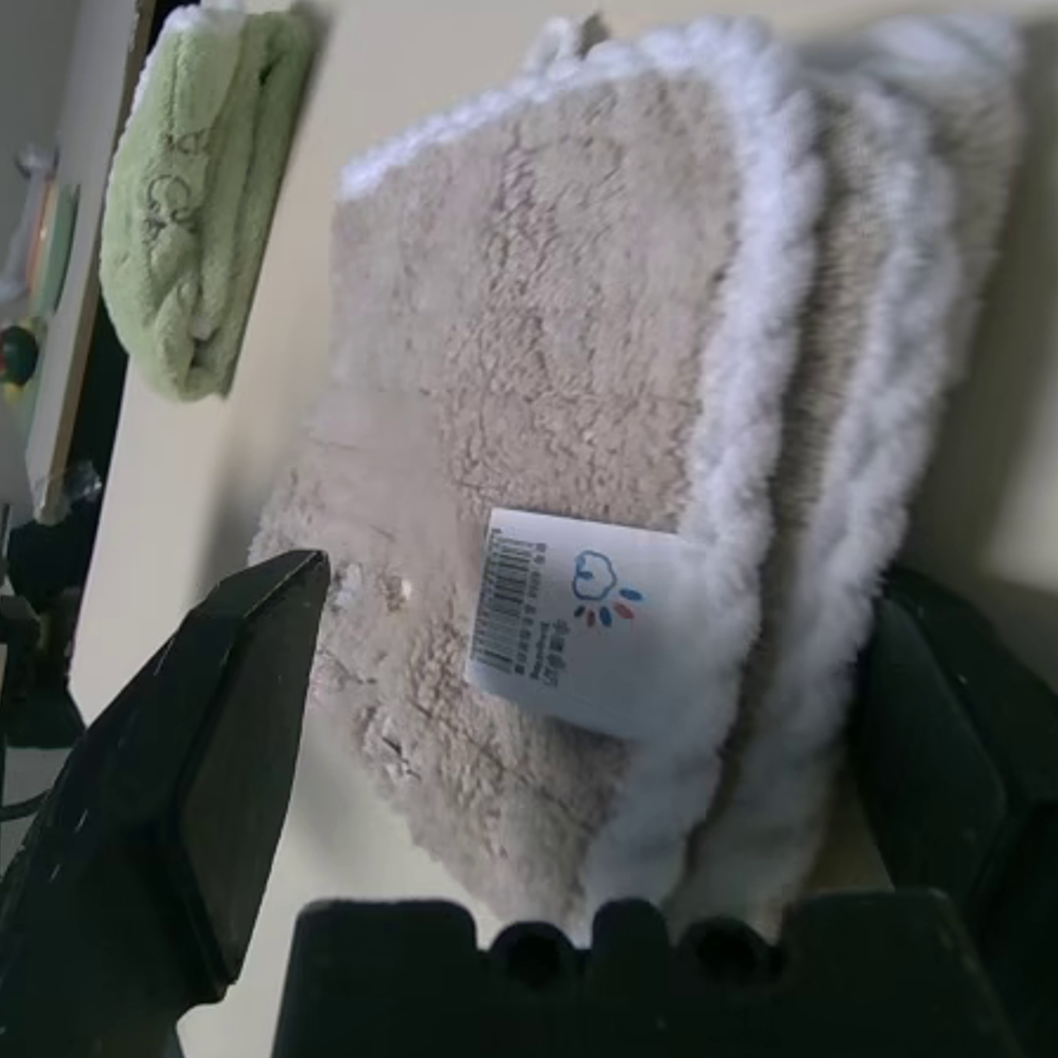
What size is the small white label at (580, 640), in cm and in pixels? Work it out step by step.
Actual size ≈ 2.6 cm
Opposite edges: (568, 721), (599, 523)
Apparent size = sqrt((599 - 568)^2 + (721 - 523)^2) = 200 px
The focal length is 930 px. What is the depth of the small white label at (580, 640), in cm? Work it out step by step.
Depth = focal length * actual size / apparent size = 930 * 2.6 / 200 = 12.1 cm
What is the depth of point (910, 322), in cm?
10.1
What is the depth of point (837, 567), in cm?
10.4
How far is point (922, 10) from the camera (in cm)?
12.6
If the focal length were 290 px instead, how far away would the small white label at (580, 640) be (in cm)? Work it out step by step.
Depth = focal length * actual size / apparent size = 290 * 2.6 / 200 = 3.8 cm
